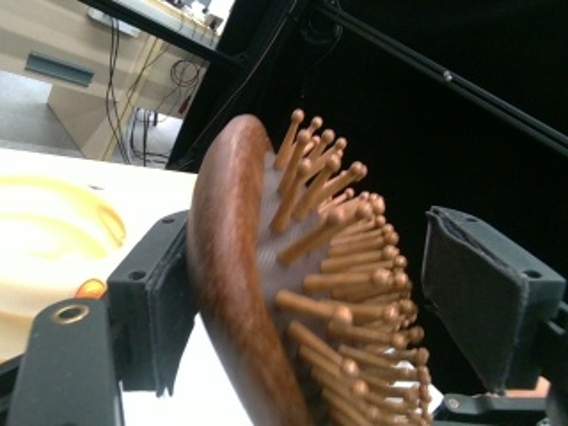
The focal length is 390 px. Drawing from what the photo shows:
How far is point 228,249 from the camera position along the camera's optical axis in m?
0.074

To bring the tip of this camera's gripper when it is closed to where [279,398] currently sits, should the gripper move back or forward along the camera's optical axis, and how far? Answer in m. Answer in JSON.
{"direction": "back", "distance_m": 0.043}

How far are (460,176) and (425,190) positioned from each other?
0.115m

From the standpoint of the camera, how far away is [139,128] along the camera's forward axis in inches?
77.53

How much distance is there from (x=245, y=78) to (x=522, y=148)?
0.910 meters

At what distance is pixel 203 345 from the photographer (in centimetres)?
32.4

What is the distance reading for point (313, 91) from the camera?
59.20 inches

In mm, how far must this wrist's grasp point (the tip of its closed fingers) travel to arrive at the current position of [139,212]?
367

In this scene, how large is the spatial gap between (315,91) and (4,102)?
1347mm

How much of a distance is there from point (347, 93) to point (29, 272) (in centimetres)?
137.1

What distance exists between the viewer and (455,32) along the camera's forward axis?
1164mm

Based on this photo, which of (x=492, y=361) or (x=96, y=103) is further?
(x=96, y=103)

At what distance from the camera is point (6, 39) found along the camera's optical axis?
1138 millimetres

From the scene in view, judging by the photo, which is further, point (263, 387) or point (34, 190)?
point (34, 190)

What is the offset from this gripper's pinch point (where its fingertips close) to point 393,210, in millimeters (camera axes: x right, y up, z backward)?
(361, 16, -1198)

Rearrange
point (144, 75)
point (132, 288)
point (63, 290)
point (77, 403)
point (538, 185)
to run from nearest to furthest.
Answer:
point (77, 403) → point (132, 288) → point (63, 290) → point (538, 185) → point (144, 75)

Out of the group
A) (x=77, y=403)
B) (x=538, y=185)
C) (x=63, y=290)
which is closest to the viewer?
(x=77, y=403)

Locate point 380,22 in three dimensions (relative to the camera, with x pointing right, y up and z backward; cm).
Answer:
(32.9, 64.9, -130.7)

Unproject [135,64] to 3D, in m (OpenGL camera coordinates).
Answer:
(-0.566, 0.567, -1.446)

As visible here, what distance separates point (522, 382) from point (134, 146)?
1.964m

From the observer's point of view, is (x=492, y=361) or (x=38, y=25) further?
(x=38, y=25)

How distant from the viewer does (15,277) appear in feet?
0.546

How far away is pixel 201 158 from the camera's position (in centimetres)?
151.1

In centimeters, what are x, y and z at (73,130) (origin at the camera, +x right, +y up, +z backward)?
(-94.8, 37.3, -170.0)

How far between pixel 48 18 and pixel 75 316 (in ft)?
4.716

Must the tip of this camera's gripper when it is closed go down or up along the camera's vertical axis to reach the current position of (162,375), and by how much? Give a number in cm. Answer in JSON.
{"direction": "down", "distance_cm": 2.9}

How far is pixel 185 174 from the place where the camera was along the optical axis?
23.68 inches
